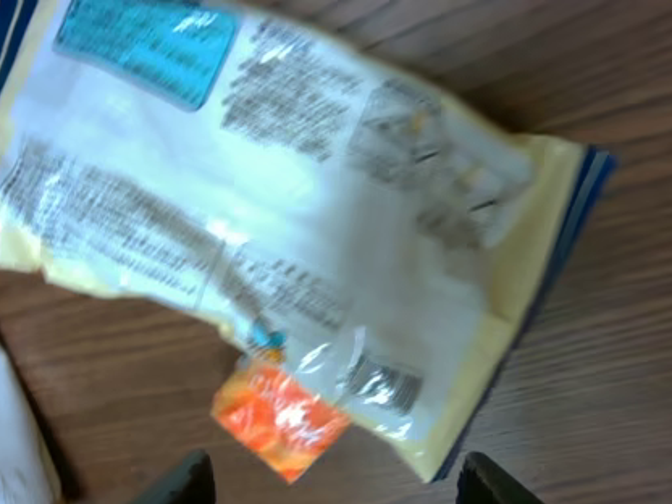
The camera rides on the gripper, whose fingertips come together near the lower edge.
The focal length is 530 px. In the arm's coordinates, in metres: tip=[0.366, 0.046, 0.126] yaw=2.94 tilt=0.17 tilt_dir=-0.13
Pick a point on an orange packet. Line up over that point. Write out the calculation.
Orange packet: pixel (267, 411)
Where the gripper would land: (375, 294)
Offset right in the image ≈ -0.047 m
Offset up in the image ≈ -0.074 m
Image right, in the arm's axes = (cos(yaw), sin(yaw)) = (cos(2.94), sin(2.94)) = (-0.980, 0.200)
Image up, in the arm's axes = (-sin(yaw), cos(yaw)) = (-0.200, -0.980)
Move = offset right × image right + offset up × image up = -0.047 × (-0.980, 0.200) + (-0.074) × (-0.200, -0.980) = (0.061, 0.063) m
Goal = tip + move = (0.366, 0.046) + (0.061, 0.063) = (0.427, 0.109) m
Distance to move = √(0.061² + 0.063²) = 0.088 m
Lined up before moving (within 0.02 m)? 0.088 ≥ 0.02, so no
